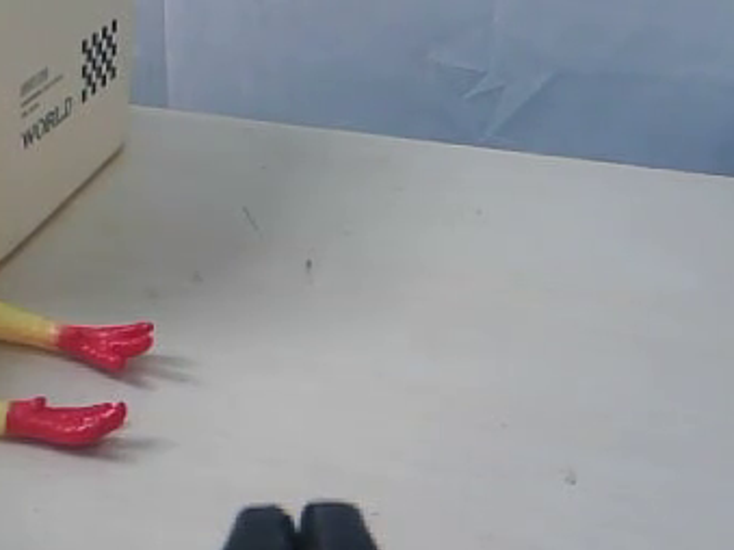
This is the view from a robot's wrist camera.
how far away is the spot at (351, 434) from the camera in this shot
~0.42 m.

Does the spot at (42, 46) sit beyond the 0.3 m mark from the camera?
Yes.

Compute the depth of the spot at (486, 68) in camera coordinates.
~0.78 m.

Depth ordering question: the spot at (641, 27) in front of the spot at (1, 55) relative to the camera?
No.

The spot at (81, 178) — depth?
~0.58 m.

